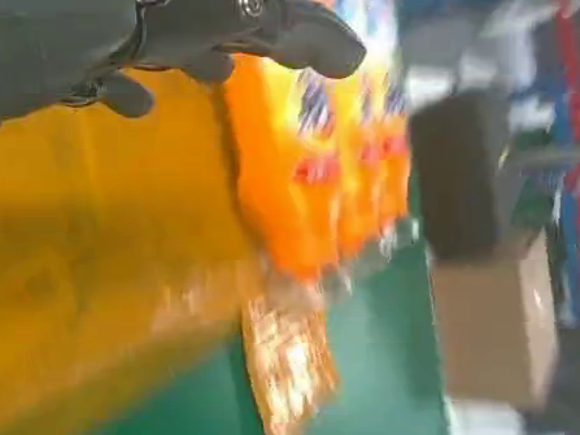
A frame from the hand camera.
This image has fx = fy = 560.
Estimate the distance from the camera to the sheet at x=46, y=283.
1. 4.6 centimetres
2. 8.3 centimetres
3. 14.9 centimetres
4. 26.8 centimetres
4. 26.8 centimetres
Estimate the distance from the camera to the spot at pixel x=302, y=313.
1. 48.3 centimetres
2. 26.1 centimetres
1. 48.3 centimetres
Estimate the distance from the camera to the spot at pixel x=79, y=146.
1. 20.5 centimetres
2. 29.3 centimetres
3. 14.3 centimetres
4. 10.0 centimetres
2. 29.3 centimetres
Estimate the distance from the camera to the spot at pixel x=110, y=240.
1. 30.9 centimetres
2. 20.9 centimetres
1. 30.9 centimetres
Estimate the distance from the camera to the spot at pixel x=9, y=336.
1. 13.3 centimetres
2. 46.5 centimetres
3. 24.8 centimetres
3. 24.8 centimetres
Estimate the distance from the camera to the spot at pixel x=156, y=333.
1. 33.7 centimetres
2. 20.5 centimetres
1. 33.7 centimetres
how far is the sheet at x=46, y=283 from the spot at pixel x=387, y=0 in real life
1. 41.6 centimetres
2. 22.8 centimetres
1. 41.6 centimetres
